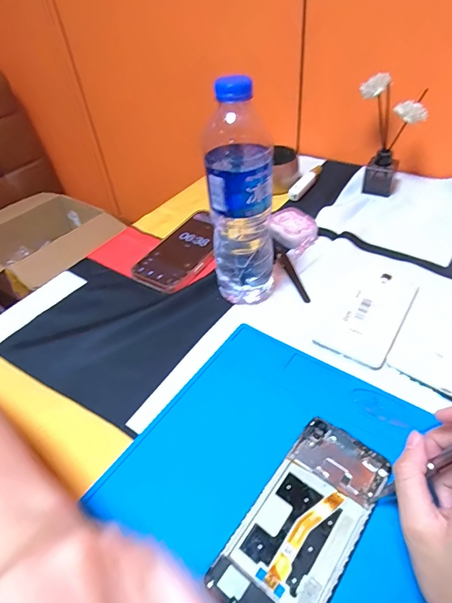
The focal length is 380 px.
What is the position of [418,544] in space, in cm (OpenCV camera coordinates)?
(11.0, 13.9, 21.7)

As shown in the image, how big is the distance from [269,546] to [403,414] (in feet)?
0.507

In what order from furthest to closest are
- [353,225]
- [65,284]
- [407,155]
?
1. [407,155]
2. [353,225]
3. [65,284]

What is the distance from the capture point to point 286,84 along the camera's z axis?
2.116ft

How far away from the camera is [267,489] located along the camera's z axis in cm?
29.1

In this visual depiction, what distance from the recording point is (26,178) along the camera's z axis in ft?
3.843

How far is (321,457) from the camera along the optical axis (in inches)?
11.94

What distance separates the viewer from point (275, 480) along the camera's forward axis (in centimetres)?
29.5

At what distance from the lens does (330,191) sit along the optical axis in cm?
61.8

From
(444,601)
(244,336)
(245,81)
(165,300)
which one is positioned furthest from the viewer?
(165,300)

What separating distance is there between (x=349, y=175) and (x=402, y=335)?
361 mm

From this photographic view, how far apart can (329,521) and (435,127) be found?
2.083ft

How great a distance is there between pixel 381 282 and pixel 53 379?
372 mm

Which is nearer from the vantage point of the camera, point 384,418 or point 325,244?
point 384,418

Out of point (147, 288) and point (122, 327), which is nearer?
point (122, 327)

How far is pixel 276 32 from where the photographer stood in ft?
1.905

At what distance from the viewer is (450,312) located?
40.2cm

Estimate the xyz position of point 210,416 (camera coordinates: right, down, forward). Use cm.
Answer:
(-1.5, 10.6, 35.1)

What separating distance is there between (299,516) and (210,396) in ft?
0.414

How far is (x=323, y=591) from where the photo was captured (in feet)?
0.802

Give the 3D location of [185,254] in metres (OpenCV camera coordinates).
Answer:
(-0.055, -0.063, 0.511)

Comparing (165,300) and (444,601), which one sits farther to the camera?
(165,300)

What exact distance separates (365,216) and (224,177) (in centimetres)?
31.1
